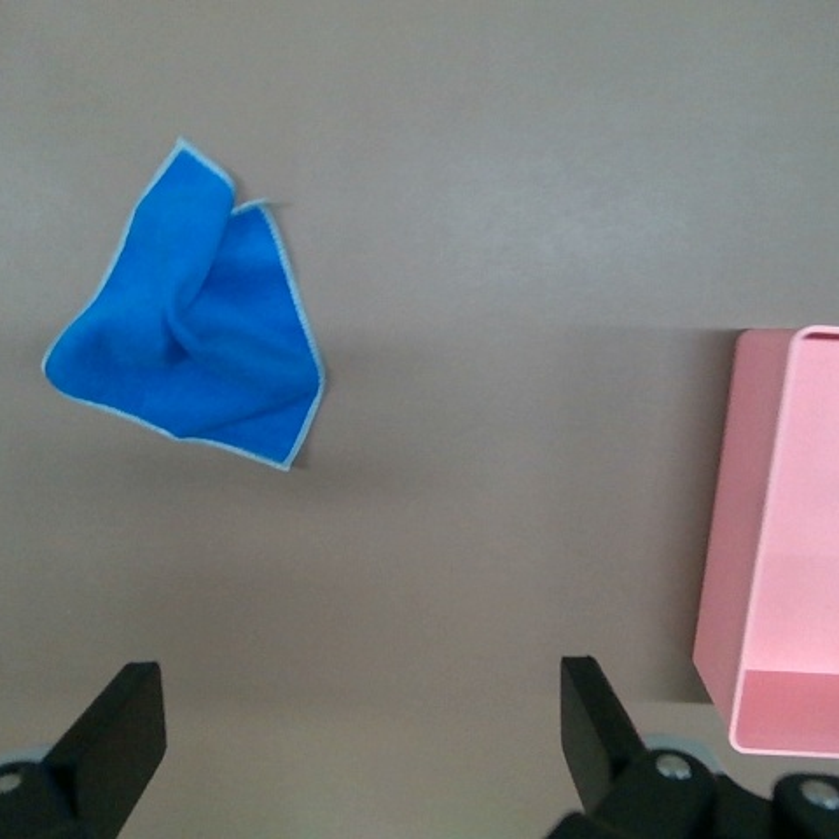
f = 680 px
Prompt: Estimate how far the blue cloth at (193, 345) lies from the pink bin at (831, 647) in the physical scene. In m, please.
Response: 0.602 m

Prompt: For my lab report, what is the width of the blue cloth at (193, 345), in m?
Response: 0.196 m

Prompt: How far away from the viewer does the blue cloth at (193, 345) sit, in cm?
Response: 52.7 cm

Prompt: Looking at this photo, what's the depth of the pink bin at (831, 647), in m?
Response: 0.590 m

